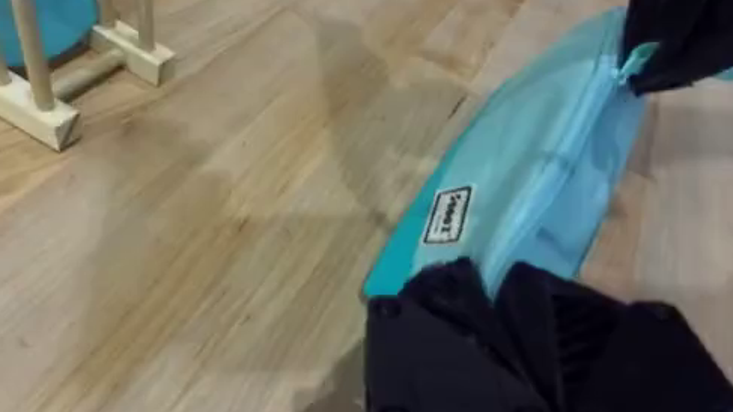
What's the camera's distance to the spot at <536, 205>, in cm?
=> It's 20.6 centimetres away.
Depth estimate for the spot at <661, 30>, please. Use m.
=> Around 0.250 metres.
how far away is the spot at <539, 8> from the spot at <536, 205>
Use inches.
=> Somewhere around 13.7 inches.
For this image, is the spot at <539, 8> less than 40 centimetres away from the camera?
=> no
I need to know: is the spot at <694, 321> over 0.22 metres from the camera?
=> yes
